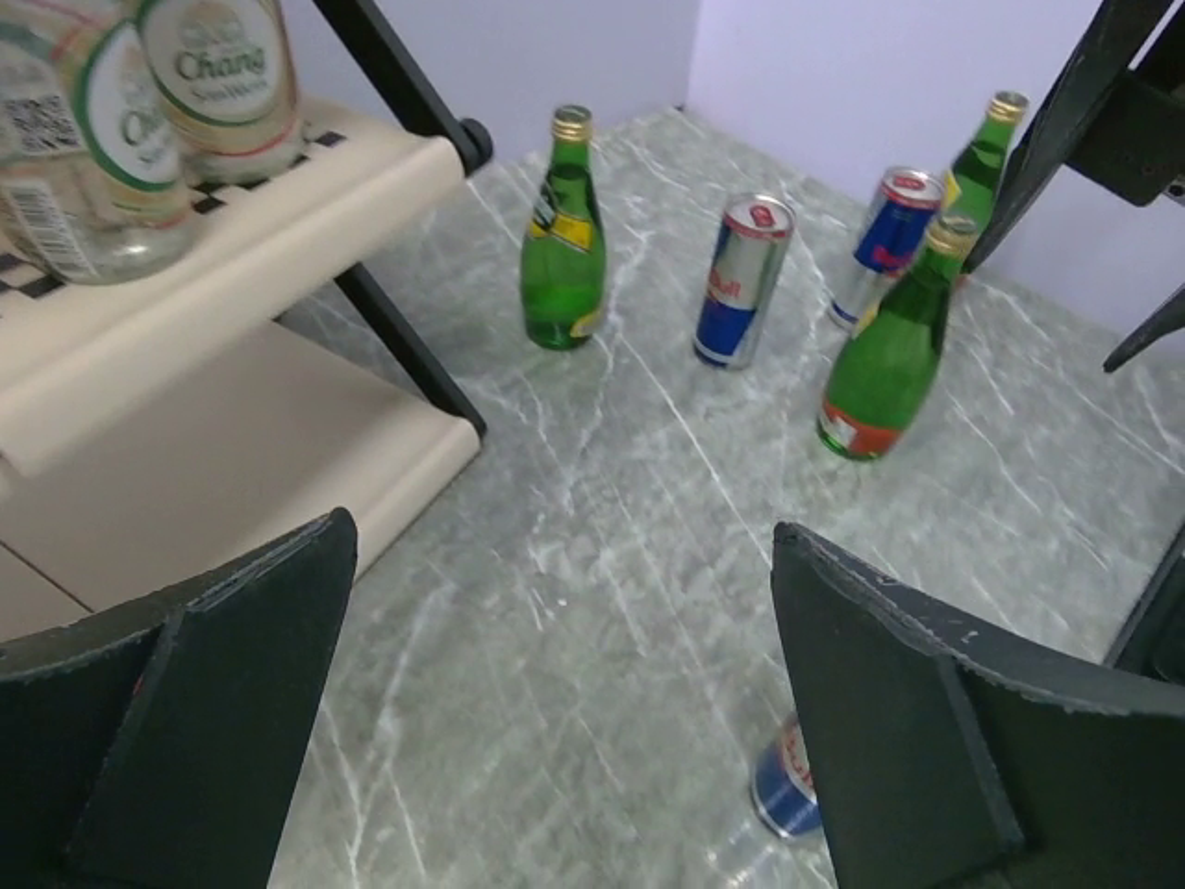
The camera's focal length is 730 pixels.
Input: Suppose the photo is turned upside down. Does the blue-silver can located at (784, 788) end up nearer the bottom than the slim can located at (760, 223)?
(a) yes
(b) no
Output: (b) no
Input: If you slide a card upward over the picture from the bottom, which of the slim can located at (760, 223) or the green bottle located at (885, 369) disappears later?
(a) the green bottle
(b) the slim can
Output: (b) the slim can
